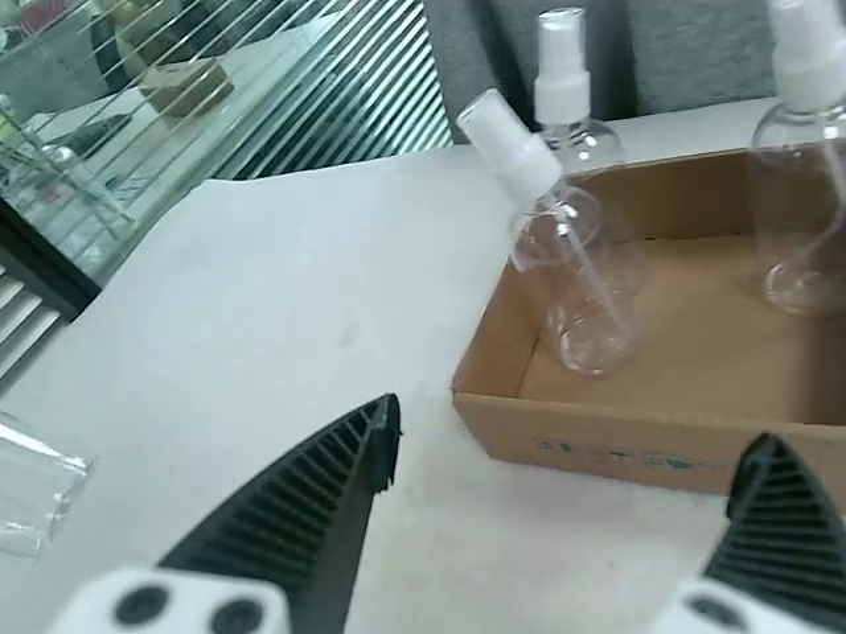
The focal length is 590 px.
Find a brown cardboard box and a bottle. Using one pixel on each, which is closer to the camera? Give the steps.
Brown cardboard box: at (727, 369), depth ~ 27.3 cm
Bottle: at (569, 258), depth ~ 24.7 cm
Depths: 24.7 < 27.3
Closer to the camera: bottle
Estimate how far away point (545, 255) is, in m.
0.248
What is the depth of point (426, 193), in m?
0.483
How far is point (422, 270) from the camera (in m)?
0.417
